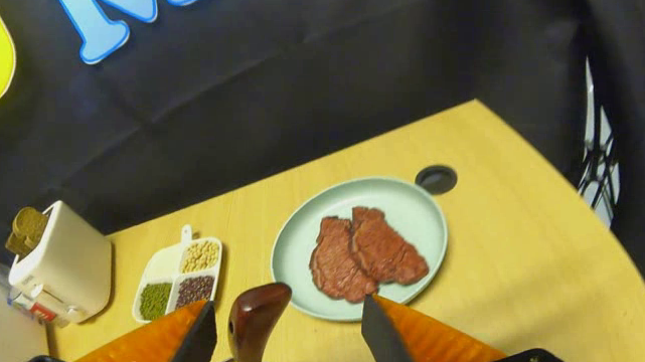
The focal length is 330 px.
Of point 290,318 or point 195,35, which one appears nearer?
point 290,318

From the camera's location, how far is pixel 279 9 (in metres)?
0.436

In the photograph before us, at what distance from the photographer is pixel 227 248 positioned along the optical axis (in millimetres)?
448

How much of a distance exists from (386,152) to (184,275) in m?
0.361

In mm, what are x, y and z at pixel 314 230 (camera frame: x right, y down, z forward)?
(-9, 70, 398)

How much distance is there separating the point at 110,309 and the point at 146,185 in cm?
31.0

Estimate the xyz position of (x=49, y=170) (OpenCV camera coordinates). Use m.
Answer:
(-0.611, -0.021, 0.537)

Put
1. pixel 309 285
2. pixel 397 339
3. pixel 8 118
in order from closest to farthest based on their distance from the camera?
pixel 397 339 < pixel 309 285 < pixel 8 118

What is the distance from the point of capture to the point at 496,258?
0.922 ft

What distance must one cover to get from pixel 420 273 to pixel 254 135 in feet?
1.361

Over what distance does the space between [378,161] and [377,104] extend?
0.512 ft

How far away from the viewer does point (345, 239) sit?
351 millimetres

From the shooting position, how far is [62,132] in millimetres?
497

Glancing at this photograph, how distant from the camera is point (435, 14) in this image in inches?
17.98

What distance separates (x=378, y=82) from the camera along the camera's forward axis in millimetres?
533

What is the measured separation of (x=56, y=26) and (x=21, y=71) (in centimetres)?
13.6

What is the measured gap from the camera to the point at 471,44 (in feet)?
1.619

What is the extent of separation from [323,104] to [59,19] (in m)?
0.542

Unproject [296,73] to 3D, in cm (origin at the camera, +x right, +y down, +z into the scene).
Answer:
(-4.0, -20.3, 51.0)

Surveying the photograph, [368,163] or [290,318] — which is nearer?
[290,318]

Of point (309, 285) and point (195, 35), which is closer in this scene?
point (309, 285)

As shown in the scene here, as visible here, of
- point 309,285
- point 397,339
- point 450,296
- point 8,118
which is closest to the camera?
point 397,339

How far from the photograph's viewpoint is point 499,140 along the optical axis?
0.397 meters
